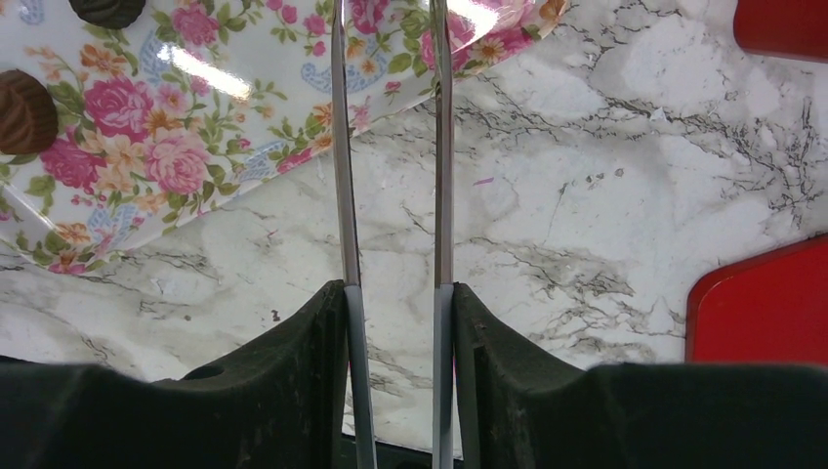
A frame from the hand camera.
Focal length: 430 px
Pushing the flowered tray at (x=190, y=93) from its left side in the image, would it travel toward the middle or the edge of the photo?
the middle

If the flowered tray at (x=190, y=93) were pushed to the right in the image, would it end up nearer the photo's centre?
yes

